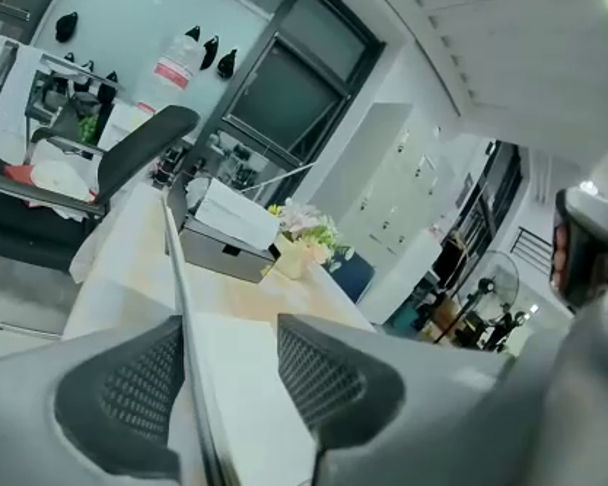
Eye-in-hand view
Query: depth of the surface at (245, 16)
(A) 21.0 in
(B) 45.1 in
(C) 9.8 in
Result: B
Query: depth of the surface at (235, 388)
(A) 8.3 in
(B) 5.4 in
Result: A
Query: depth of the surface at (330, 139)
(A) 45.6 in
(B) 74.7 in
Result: B
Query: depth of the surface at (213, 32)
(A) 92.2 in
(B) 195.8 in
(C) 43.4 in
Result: C
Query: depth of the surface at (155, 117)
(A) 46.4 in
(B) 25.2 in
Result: B
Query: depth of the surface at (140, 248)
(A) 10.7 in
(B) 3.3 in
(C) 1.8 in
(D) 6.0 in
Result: A
